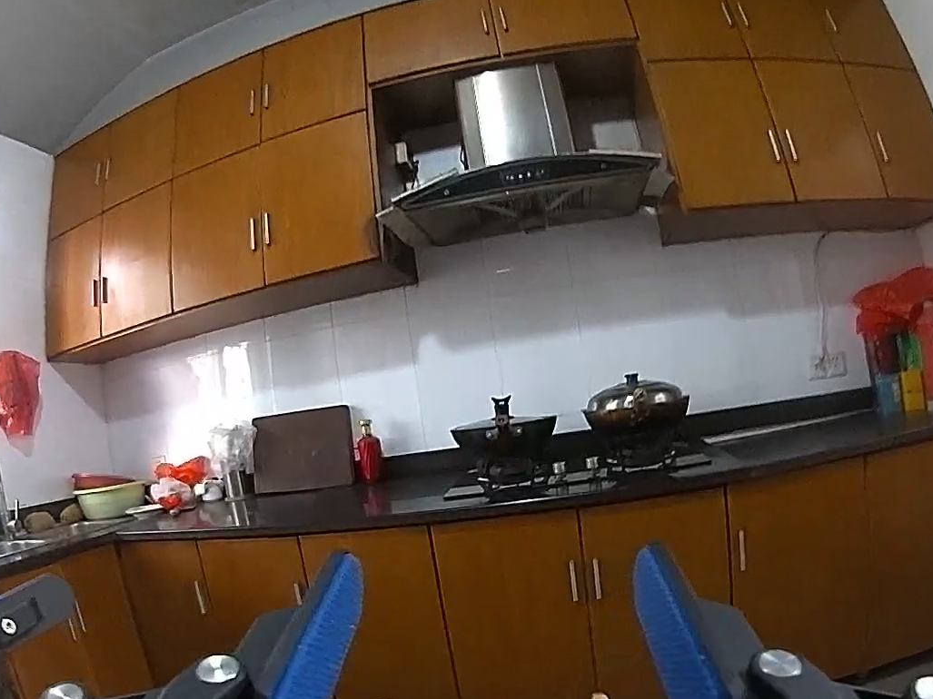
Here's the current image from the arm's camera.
Q1. What's your best estimate of how long the pot near (634,408) is?
A1. 0.29 m end to end.

